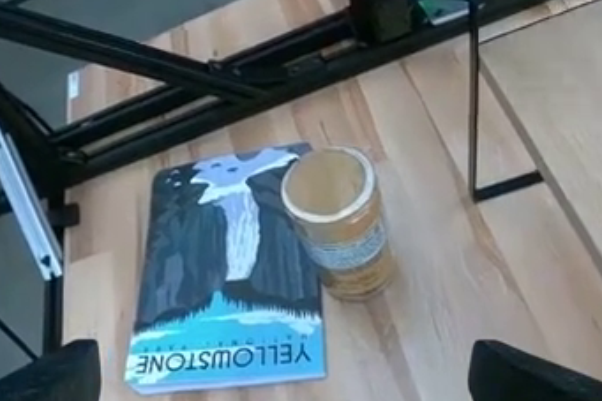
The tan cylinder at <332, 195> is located 10.0 inches from the end effector's fingertips.
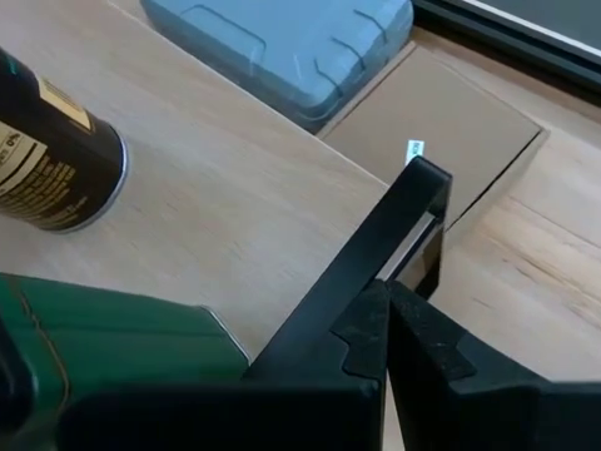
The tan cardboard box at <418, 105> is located 6.9 inches from the end effector's fingertips.
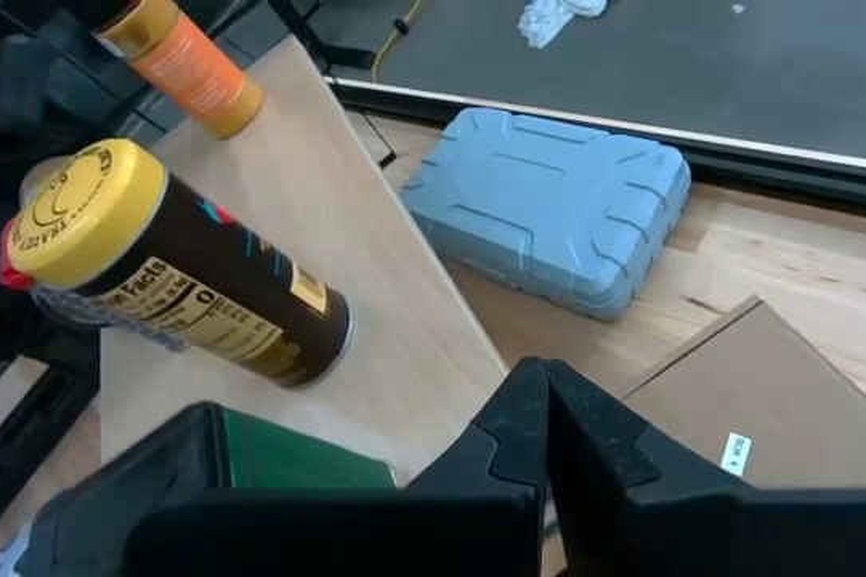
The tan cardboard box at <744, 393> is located 6.9 inches from the end effector's fingertips.
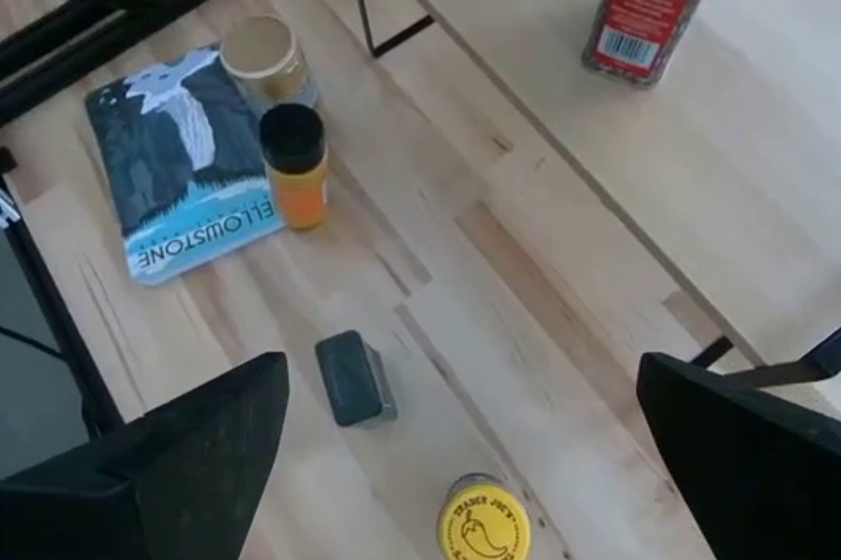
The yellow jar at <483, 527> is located 7.7 inches from the end effector's fingertips.
